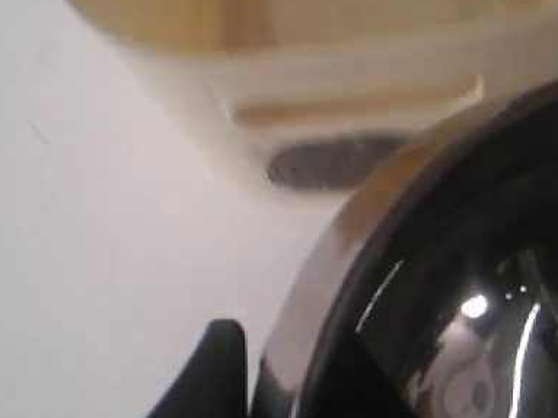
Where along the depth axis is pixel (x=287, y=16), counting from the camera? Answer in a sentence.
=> The image puts pixel (x=287, y=16) at a depth of 0.363 m.
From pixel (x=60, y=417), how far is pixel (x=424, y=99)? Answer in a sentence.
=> The direct distance between pixel (x=60, y=417) and pixel (x=424, y=99) works out to 0.210 m.
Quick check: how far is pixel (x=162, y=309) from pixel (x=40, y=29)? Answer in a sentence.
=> Measured point to point, pixel (x=162, y=309) and pixel (x=40, y=29) are 0.168 m apart.
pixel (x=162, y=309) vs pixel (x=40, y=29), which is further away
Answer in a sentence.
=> Between pixel (x=162, y=309) and pixel (x=40, y=29), the object deeper in the scene is pixel (x=40, y=29).
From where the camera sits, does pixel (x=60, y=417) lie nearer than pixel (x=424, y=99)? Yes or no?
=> No
